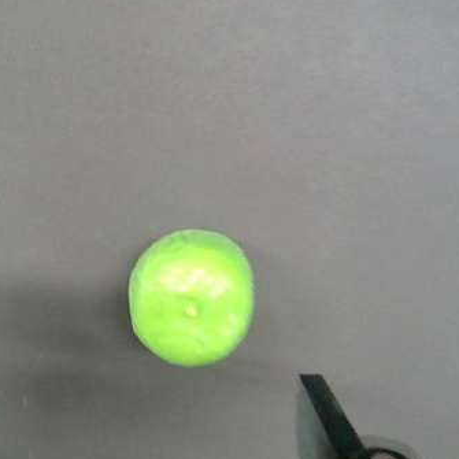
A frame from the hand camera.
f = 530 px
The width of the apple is 6.5 cm.
